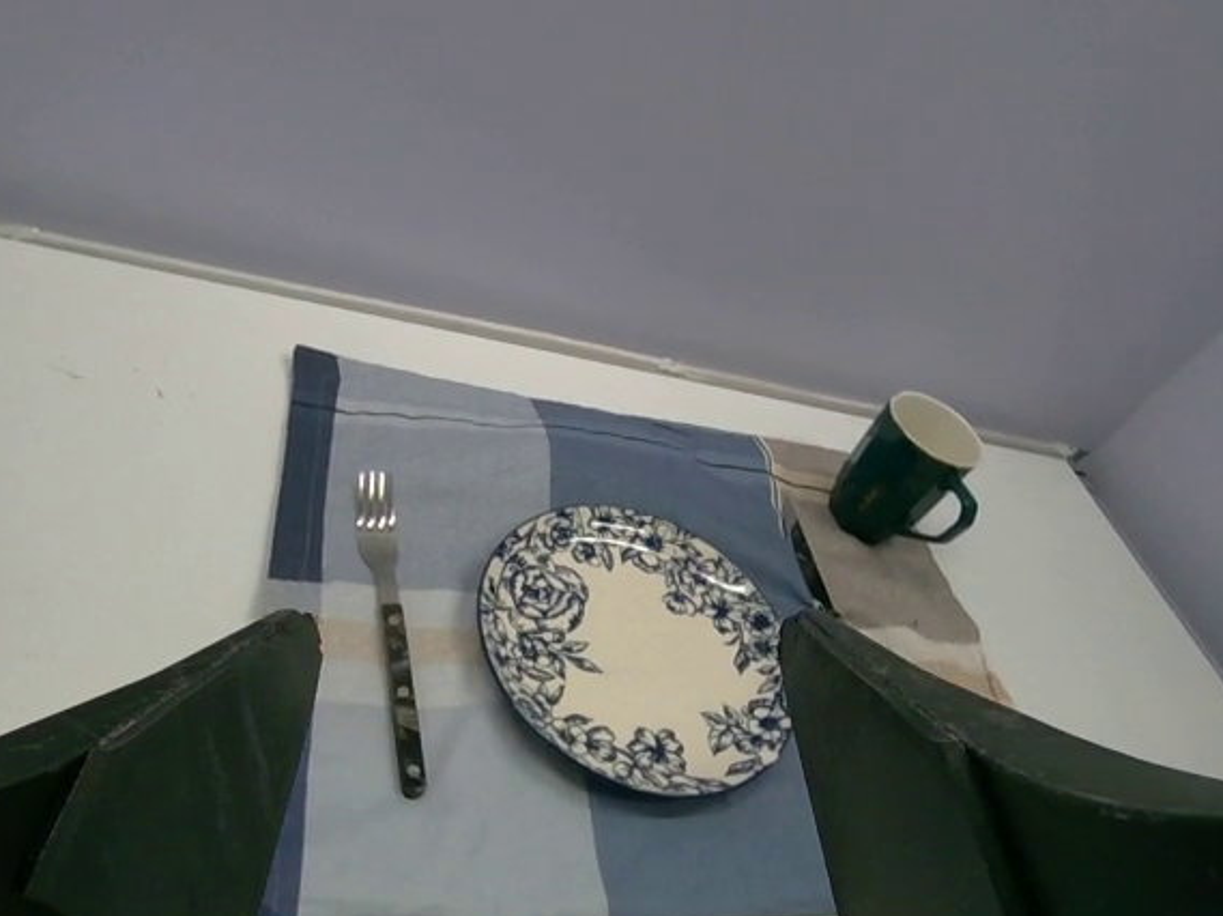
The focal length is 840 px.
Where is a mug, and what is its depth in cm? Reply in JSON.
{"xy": [916, 452], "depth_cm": 63.0}
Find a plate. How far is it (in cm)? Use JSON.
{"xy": [630, 639], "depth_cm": 54.0}
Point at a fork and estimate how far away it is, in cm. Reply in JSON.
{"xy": [377, 517], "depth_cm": 53.7}
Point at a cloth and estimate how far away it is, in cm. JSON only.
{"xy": [516, 843], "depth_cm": 42.9}
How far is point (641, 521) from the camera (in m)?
0.600
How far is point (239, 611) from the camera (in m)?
0.464
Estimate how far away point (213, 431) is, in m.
0.545
